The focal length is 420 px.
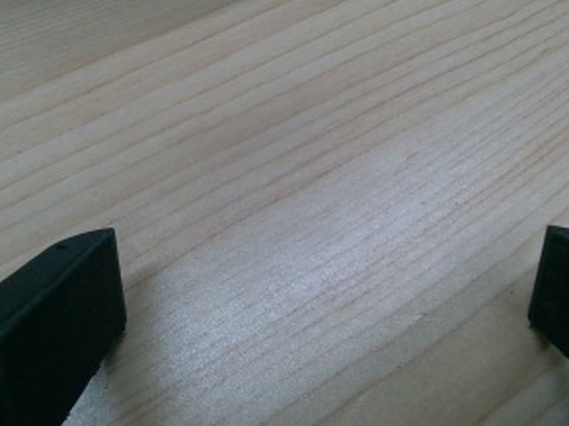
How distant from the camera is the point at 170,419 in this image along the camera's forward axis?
103 millimetres

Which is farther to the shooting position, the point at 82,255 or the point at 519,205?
the point at 519,205

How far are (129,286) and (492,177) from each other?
0.116 metres

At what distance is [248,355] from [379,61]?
12.0cm

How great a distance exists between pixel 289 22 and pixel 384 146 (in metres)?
0.075

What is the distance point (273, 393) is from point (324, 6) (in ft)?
0.511

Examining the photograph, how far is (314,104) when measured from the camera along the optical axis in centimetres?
15.5

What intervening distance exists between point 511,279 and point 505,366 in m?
0.025

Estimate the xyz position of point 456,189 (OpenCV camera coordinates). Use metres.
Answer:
(0.054, -0.007, 0.132)

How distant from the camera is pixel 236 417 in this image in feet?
0.338

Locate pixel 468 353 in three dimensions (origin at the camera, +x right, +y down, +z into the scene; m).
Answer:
(0.048, 0.036, 0.109)

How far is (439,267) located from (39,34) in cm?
18.3

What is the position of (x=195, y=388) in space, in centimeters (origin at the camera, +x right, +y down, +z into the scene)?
(-2.3, 4.5, 10.7)

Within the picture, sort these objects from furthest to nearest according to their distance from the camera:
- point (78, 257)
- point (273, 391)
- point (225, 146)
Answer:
point (225, 146), point (273, 391), point (78, 257)

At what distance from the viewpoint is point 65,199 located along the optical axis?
138mm

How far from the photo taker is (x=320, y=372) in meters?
0.108

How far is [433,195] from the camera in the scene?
0.132 meters

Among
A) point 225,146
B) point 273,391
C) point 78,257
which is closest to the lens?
point 78,257

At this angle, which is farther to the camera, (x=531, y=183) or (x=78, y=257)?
(x=531, y=183)

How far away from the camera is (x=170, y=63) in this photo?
16.7 centimetres

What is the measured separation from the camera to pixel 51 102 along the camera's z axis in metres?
0.159

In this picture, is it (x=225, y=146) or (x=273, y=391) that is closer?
(x=273, y=391)

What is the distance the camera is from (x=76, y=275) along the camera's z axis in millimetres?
75
